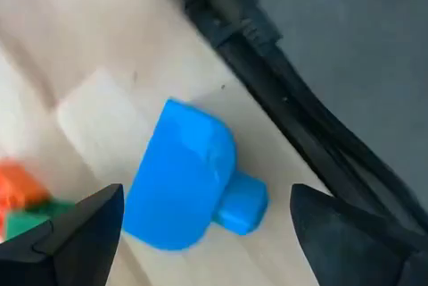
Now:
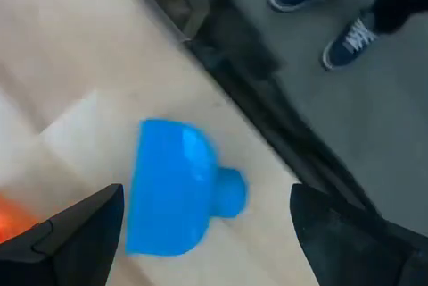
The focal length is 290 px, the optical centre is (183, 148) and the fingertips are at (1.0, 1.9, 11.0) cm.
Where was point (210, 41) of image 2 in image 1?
[215, 12]
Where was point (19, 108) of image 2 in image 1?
[36, 85]
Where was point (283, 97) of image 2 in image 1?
[293, 72]
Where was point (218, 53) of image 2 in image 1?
[224, 27]
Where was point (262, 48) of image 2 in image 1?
[261, 14]
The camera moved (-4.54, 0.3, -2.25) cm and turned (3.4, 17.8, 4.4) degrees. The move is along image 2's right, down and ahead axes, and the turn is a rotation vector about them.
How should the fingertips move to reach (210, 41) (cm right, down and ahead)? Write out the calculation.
Match in image 1: (215, 12)
Lens distortion: small
Corrected for the turn = (215, 12) rotated by (-3.4, -17.8, -4.4) degrees = (114, 32)
Disparity in x = 114 - 210 = -96 px
Pixels from centre = 114 - 183 = -69 px
Depth = (focal length · move right - pixels from centre · move ahead) / disparity = (290 · (-4.54) - (-69) · (-2.25)) / (-96) = (-1316.6 - 155.25) / (-96) = -1471.85 / (-96) = 15.3 cm
Right of the camera = (x - centre x) · depth / focal length = (210 - 183) · 15.3 / 290 = 1.4 cm
Down from the camera = (y - centre y) · depth / focal length = (41 - 148) · 15.3 / 290 = -5.6 cm
From the fingertips = (right, down, depth) - fingertips = (1.4, -5.6, 15.3) - (1.0, 1.9, 11.0) = (0.4, -7.5, 4.3) cm
Would closing now pinch that exact spot? no
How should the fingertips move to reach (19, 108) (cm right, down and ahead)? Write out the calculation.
Match in image 1: (36, 85)
Lens distortion: small
Corrected for the turn = (36, 85) rotated by (-3.4, -17.8, -4.4) degrees = (-106, 107)
Disparity in x = -106 - 19 = -125 px
Pixels from centre = -106 - 183 = -289 px
Depth = (focal length · move right - pixels from centre · move ahead) / disparity = (290 · (-4.54) - (-289) · (-2.25)) / (-125) = (-1316.6 - 650.25) / (-125) = -1966.85 / (-125) = 15.7 cm
Right of the camera ≈ -9.0 cm
Down from the camera ≈ -2.2 cm
From the fingertips = (right, down, depth) - fingertips = (-9.0, -2.2, 15.7) - (1.0, 1.9, 11.0) = (-10.0, -4.1, 4.7) cm
Would closing now pinch that exact spot? no
